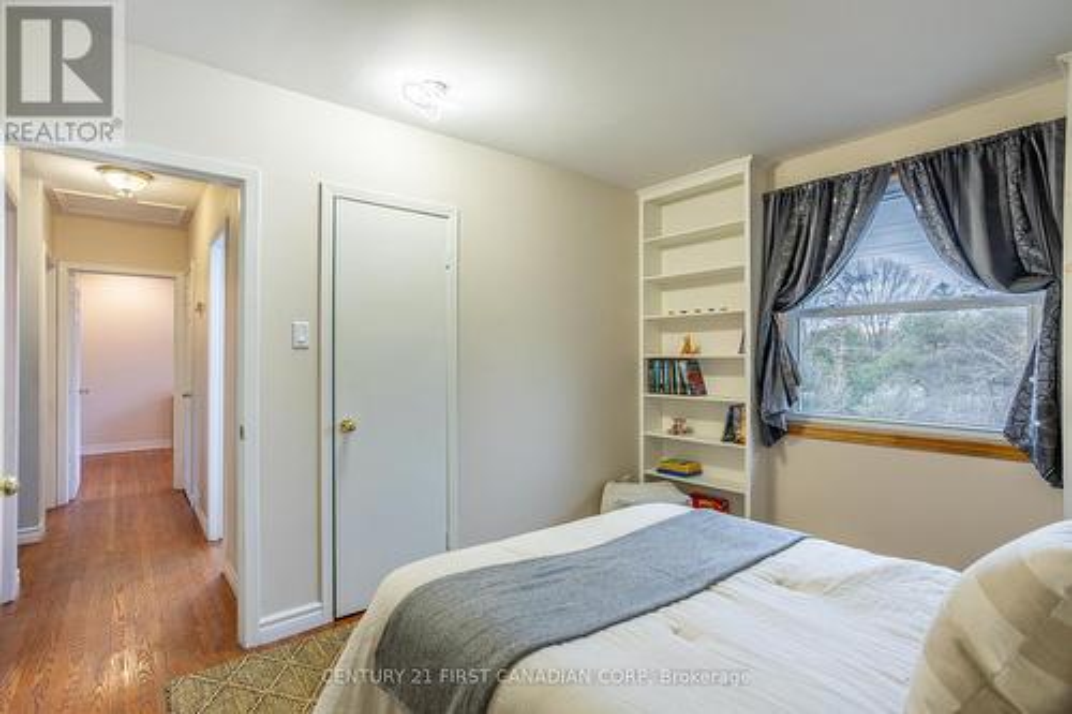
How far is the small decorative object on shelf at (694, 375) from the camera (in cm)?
349.9
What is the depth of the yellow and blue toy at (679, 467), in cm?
352.6
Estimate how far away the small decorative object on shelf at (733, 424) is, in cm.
330.3
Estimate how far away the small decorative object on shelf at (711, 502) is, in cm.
341.3
